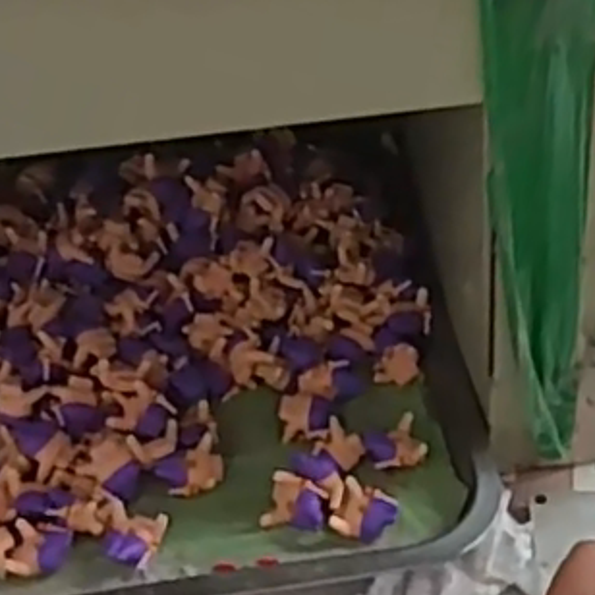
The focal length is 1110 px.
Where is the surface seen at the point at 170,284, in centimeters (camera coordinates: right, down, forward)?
(-6.9, -0.7, 60.7)

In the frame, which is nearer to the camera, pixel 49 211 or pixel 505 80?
pixel 505 80

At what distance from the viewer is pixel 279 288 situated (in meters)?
0.605

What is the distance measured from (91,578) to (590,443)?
0.242m

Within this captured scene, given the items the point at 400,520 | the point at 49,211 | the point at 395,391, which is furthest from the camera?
the point at 49,211

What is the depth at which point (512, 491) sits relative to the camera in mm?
528

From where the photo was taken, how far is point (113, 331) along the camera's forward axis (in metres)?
0.589

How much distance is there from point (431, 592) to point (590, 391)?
12.0 cm

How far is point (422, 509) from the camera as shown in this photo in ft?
1.677

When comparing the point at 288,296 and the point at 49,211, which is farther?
the point at 49,211

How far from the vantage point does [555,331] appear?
48.1 centimetres

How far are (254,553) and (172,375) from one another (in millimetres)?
108

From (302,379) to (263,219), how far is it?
4.14 inches

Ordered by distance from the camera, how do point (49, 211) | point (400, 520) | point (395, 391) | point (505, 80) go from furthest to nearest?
point (49, 211) → point (395, 391) → point (400, 520) → point (505, 80)

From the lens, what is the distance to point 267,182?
0.624 m

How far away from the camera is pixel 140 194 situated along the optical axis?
62.9cm

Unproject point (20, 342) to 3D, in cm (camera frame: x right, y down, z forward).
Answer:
(-14.4, 2.3, 58.1)

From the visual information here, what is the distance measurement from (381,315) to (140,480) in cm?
15.1

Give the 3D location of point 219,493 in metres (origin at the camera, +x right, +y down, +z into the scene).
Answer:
(-0.037, 0.093, 0.533)

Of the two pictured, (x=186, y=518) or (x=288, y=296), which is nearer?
(x=186, y=518)

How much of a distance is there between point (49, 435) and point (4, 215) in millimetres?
173

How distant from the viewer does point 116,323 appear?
590mm

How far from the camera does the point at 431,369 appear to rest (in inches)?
22.23
